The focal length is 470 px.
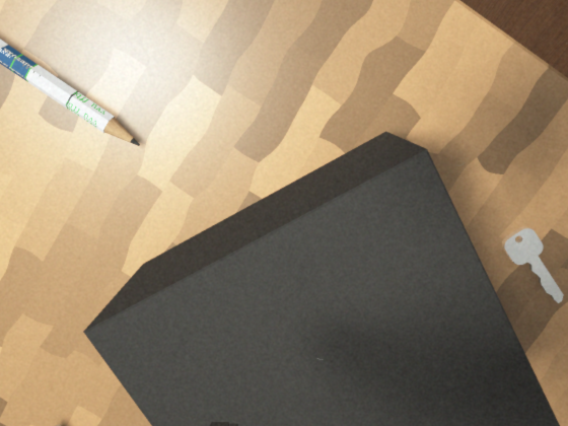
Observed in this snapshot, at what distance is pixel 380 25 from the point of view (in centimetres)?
23.9

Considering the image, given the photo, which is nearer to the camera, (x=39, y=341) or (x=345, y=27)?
(x=345, y=27)

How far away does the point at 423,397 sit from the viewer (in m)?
0.198

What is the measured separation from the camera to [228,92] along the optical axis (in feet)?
0.816

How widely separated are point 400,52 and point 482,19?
42 millimetres

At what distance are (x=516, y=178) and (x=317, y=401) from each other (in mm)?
159

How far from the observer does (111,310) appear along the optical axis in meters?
0.203

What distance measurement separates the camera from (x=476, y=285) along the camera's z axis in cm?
18.5

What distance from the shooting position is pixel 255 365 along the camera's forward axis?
196 millimetres

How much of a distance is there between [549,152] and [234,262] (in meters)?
0.181

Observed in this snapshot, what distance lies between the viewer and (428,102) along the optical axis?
248 millimetres

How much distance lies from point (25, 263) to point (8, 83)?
0.101 metres

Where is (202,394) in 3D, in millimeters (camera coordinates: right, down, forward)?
(-35, 77, 200)

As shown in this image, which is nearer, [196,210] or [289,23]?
[289,23]

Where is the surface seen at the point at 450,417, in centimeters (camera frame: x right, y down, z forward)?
(7.1, 8.7, 20.0)

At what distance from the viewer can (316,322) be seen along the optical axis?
19.0 cm

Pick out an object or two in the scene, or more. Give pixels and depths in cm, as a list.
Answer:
- key (529, 255): 26.3 cm
- pencil (41, 78): 23.9 cm
- box (328, 326): 19.1 cm

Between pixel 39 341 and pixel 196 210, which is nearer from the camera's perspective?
pixel 196 210
